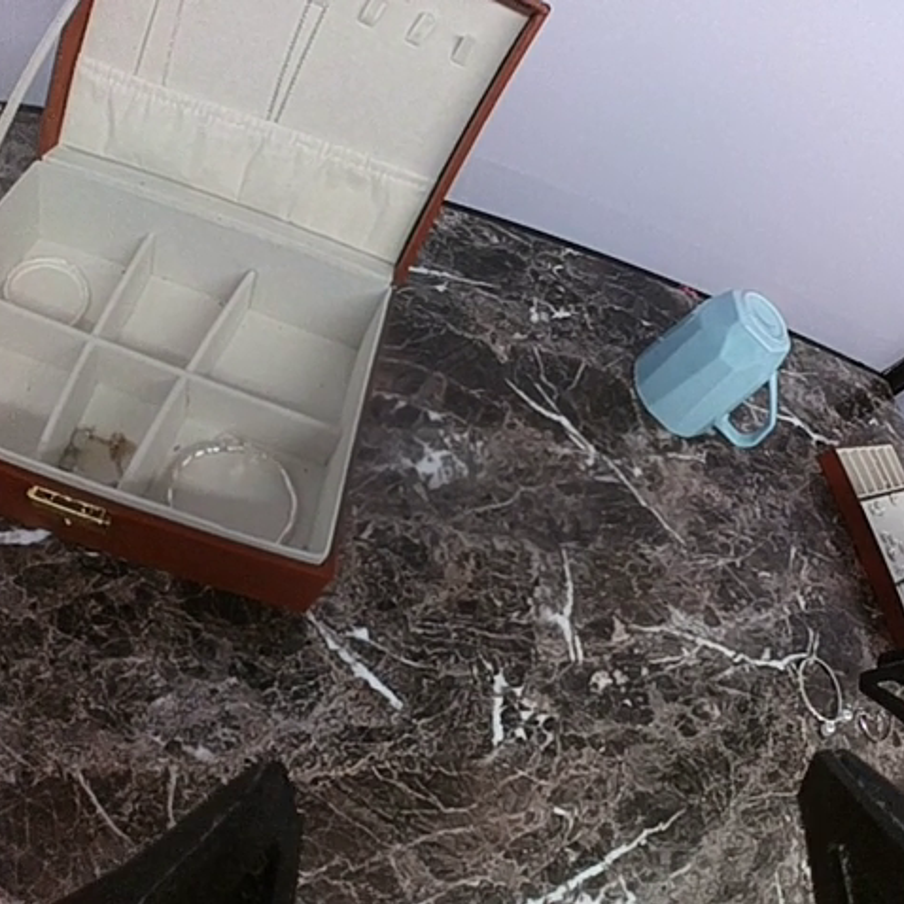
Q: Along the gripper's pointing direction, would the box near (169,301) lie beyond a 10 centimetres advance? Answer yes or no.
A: yes
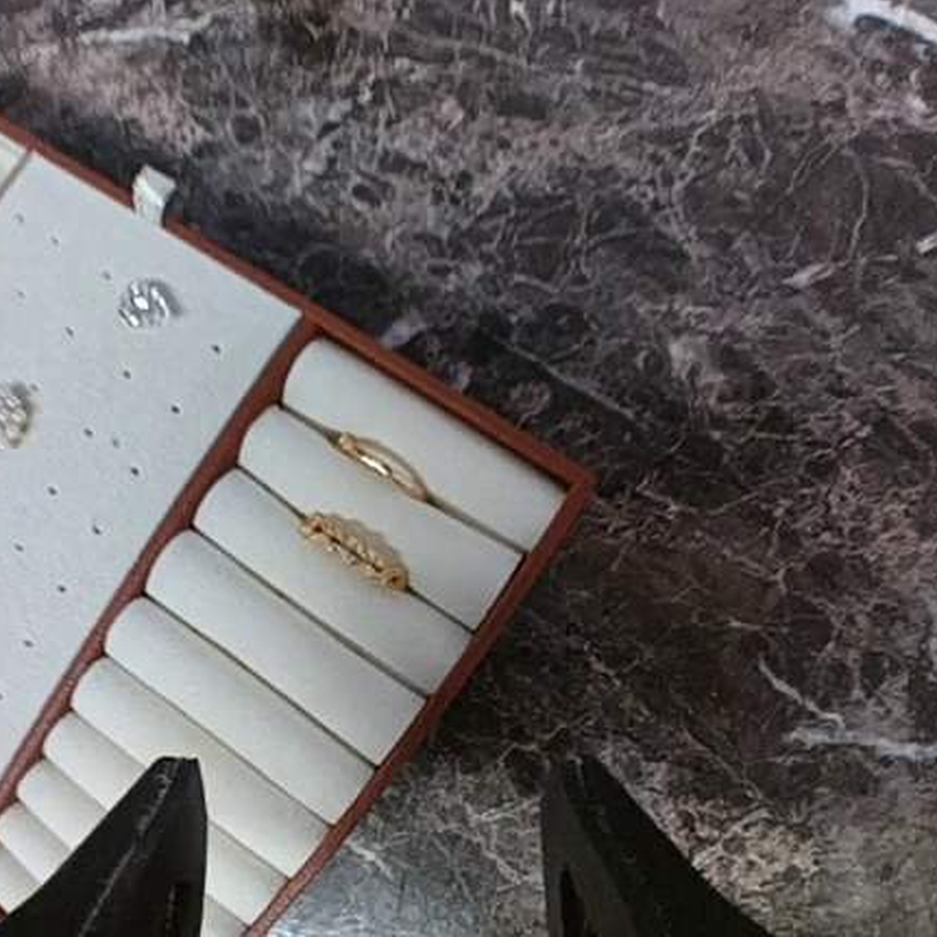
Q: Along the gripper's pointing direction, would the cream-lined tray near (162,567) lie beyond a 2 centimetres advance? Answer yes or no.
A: yes
